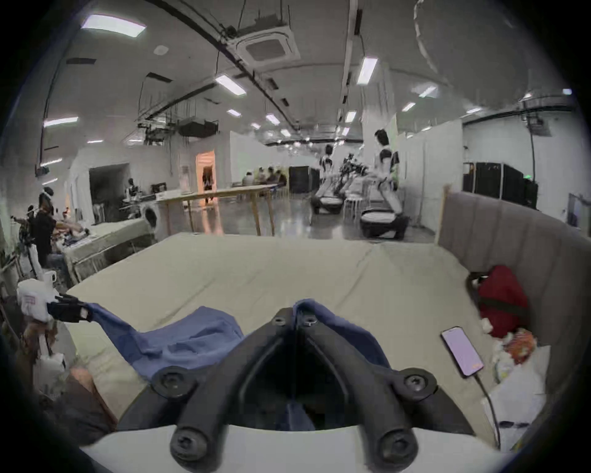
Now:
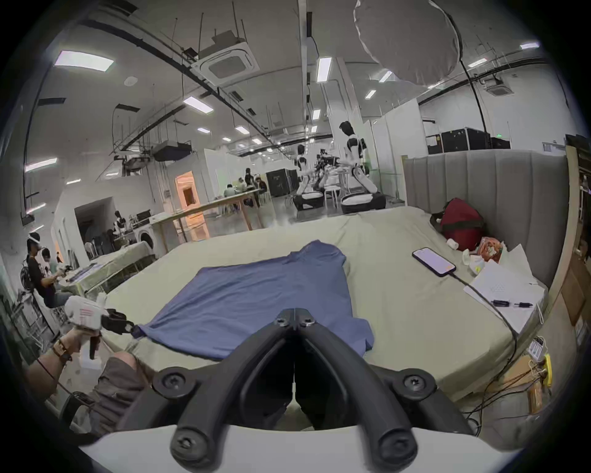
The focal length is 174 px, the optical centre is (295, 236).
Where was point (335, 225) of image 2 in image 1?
[353, 255]
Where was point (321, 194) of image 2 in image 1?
[341, 201]
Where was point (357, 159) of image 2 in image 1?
[388, 173]
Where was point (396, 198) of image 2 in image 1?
[418, 222]
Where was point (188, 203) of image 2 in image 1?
[206, 182]
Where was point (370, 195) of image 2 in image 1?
[393, 215]
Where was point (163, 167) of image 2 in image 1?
[186, 142]
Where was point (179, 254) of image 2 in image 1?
[172, 246]
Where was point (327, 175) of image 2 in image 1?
[351, 182]
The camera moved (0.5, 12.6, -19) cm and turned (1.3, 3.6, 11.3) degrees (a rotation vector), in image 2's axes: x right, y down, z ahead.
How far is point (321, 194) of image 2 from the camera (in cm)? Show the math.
In image 1: (341, 201)
Lens distortion: small
Corrected for the turn = (341, 201) rotated by (-1.3, -3.6, -11.3) degrees = (322, 198)
Disparity in y = 198 - 194 = 4 px, too small to triangulate
Depth by eye ~ 392.1 cm
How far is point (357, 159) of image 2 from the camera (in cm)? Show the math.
In image 1: (388, 173)
Lens distortion: too large to triangulate
Depth by eye ~ 226.8 cm
